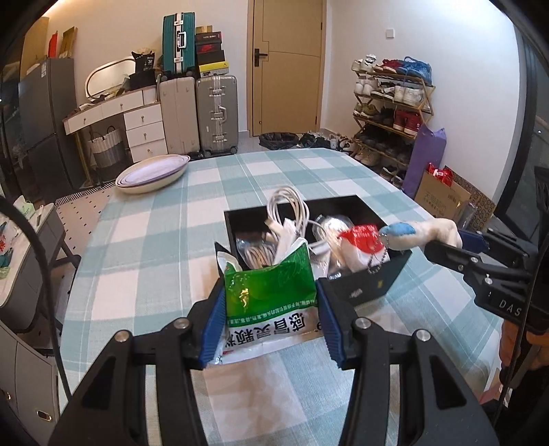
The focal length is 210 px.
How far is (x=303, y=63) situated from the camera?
1879 mm

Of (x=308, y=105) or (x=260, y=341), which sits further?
(x=308, y=105)

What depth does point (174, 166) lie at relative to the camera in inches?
18.61

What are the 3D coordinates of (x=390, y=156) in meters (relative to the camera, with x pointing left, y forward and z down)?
(-0.883, 1.340, -0.533)

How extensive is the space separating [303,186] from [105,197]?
1.663 m

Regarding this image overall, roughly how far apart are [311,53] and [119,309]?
9.052 feet

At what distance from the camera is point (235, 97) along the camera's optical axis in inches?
59.70

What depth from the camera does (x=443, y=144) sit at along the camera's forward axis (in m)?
1.006

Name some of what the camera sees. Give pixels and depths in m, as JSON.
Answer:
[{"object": "red-topped pouch", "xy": [360, 235], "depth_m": 0.209}, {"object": "checked tablecloth", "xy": [144, 240], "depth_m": 0.294}]

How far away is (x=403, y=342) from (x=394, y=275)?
0.518 feet

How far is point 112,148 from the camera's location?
53.38 inches

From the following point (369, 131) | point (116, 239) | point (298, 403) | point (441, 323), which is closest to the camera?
point (298, 403)

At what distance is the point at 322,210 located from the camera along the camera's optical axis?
266 mm

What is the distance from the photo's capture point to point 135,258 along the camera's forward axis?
262mm

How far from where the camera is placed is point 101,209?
3.821 ft

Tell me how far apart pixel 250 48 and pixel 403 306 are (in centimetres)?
244.7

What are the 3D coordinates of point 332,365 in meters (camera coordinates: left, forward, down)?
(-0.057, 0.166, 0.133)

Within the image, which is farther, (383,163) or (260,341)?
(383,163)
